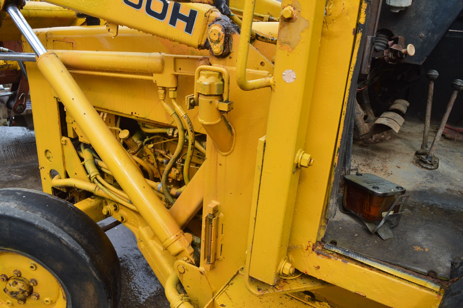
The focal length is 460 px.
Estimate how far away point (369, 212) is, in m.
1.733
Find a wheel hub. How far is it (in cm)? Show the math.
Pixel: (18, 288)
Endpoints: (5, 285), (33, 291)
Span in the image = sqrt((33 - 5)^2 + (291 - 285)^2) = 29 px
Real span ≈ 11.8 cm
Depth = focal length * real span / span in the image = 460 * 11.8 / 29 = 187.2 cm
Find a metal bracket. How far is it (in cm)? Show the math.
Pixel: (387, 216)
Endpoints: (377, 233), (409, 195)
Span in the image = sqrt((409 - 377)^2 + (233 - 195)^2) = 50 px
Real span ≈ 18.3 cm
Depth = focal length * real span / span in the image = 460 * 18.3 / 50 = 168.4 cm
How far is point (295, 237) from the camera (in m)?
1.572
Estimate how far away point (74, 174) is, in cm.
244.5
